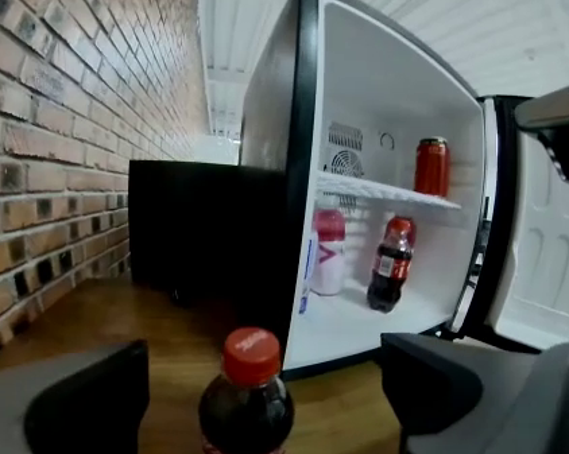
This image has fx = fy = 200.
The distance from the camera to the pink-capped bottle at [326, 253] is 0.359 m.
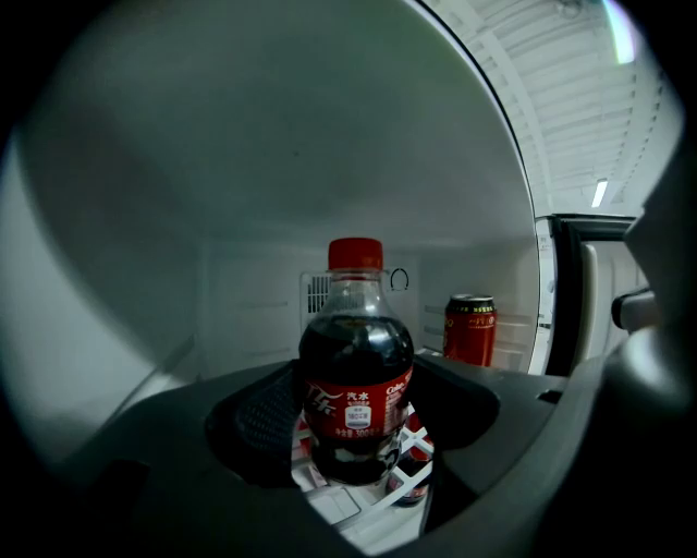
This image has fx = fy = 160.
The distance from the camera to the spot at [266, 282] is 0.174 m.
